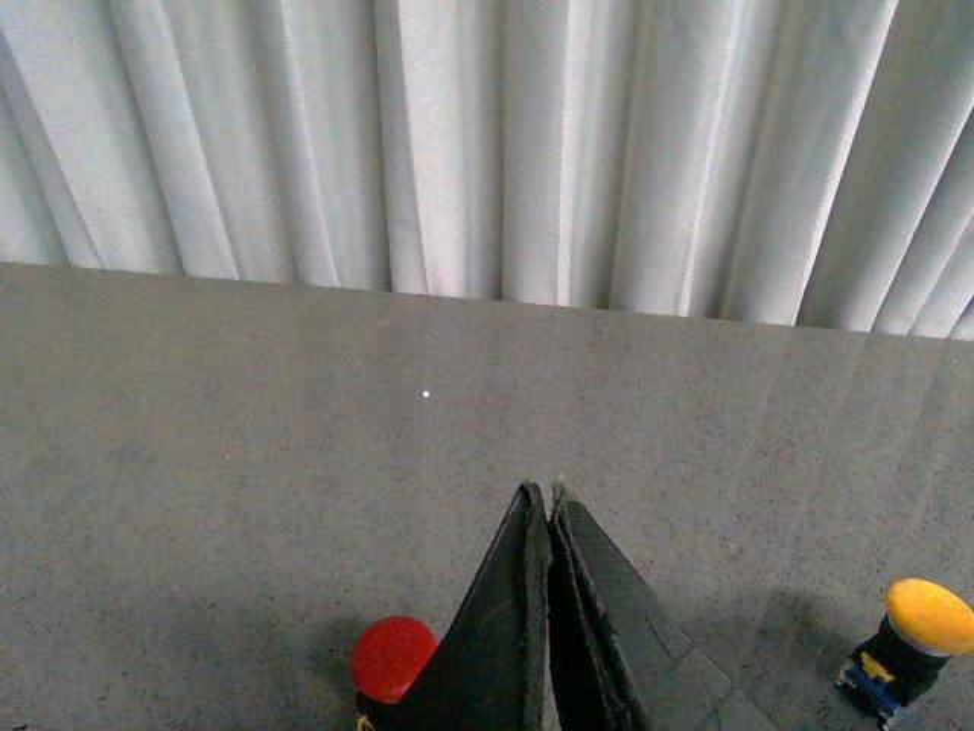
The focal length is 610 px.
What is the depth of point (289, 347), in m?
0.626
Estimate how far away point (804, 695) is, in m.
0.312
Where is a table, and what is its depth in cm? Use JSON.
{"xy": [230, 428], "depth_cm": 50.4}
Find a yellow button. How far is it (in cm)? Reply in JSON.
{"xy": [929, 612], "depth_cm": 27.7}
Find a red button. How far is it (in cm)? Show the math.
Location: (393, 657)
Opposite edges: (362, 695), (413, 618)
Size in pixels = sqrt((413 - 362)^2 + (695 - 618)^2) = 92 px
Real size ≈ 3.4 cm
Distance = focal length * real size / size in pixels = 610 * 3.4 / 92 = 22.5 cm
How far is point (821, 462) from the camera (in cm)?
47.7
